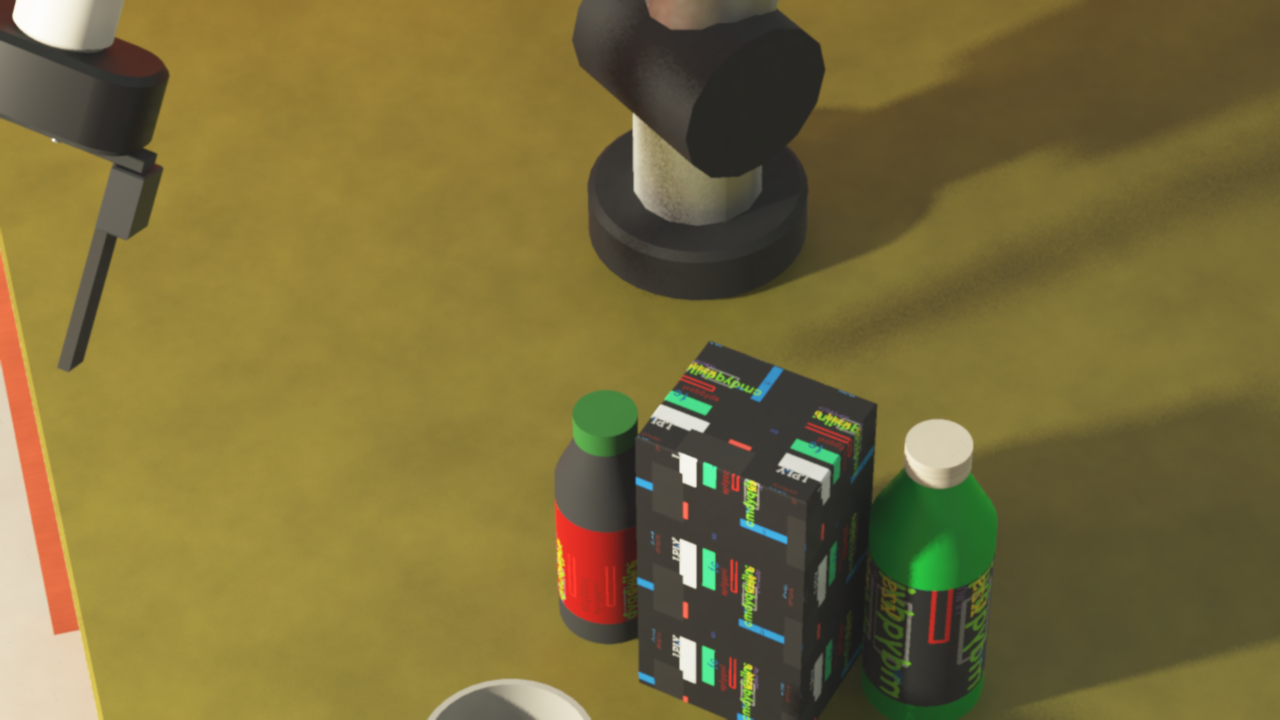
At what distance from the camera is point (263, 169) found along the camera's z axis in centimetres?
192.8

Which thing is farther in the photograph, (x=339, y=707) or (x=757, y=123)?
(x=757, y=123)

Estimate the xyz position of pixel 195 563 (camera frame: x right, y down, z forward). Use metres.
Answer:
(-0.218, 0.100, 1.724)

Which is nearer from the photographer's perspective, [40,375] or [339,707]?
[339,707]

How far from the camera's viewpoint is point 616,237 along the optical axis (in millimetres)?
1841

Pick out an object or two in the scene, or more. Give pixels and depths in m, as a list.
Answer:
- box (752, 538): 1.553 m

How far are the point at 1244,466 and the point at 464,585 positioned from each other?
0.396 metres

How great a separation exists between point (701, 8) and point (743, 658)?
341mm

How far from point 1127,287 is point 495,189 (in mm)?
346

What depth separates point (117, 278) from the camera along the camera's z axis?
6.129 feet

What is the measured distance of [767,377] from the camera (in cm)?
157.3

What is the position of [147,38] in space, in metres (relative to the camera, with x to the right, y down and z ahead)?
(-0.282, -0.184, 2.009)

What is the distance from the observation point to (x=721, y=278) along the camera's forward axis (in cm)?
183.7

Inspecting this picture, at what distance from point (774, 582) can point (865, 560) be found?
0.079m

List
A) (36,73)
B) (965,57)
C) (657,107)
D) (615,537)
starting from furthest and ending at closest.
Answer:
(965,57) > (657,107) > (615,537) > (36,73)

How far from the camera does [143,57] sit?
155.5cm

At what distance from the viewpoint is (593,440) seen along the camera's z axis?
1600 mm

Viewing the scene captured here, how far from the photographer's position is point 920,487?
1.558 metres
